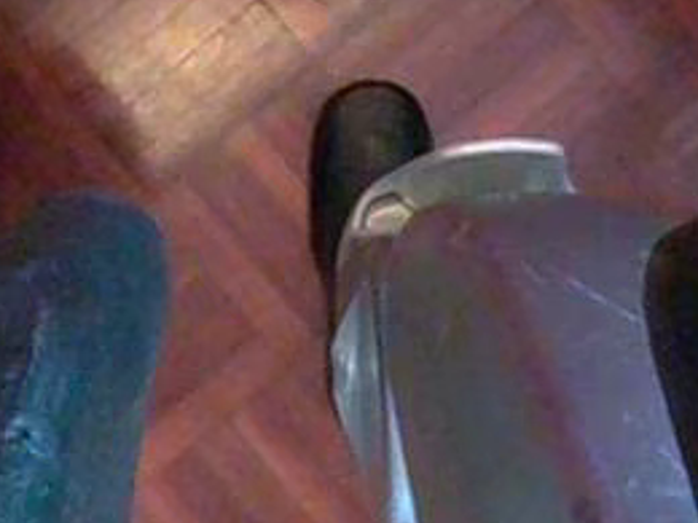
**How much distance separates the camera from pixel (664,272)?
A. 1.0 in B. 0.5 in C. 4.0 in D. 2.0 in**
C

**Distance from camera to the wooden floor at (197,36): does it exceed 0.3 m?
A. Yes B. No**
A

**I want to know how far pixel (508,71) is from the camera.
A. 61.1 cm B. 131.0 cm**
A

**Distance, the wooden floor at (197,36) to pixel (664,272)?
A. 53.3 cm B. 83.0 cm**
A

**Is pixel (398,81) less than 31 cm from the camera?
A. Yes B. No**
B

